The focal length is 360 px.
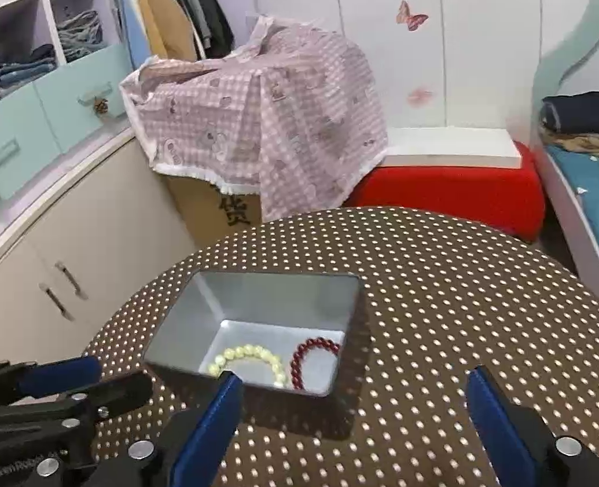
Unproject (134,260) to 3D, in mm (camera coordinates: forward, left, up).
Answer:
(1009, 503, -40)

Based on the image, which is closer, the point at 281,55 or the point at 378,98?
the point at 281,55

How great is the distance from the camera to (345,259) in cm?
37.2

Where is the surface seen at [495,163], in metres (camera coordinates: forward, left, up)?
(1.150, -0.698, 0.312)

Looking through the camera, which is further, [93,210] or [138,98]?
[138,98]

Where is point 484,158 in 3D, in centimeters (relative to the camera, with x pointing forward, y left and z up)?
(115.9, -65.9, 32.9)

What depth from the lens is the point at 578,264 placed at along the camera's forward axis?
2.639 ft

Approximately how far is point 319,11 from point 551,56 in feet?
3.16

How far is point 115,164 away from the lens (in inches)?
36.71

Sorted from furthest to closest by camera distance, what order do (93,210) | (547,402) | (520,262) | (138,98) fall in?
1. (138,98)
2. (93,210)
3. (520,262)
4. (547,402)

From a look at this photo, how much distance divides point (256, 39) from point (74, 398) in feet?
4.81

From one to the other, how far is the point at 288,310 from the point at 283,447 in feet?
0.37

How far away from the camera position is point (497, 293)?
284mm

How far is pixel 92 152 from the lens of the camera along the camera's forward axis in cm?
95.4

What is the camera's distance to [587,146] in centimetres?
95.6

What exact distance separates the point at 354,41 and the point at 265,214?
3.046ft

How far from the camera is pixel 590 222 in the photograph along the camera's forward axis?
744 millimetres

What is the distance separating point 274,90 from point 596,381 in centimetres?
85.8

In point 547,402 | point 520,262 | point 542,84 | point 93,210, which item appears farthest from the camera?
point 542,84

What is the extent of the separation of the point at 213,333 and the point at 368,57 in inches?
55.17

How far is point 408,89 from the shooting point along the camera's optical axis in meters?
1.40

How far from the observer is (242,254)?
1.396 ft

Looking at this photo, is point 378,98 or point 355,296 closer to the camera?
point 355,296
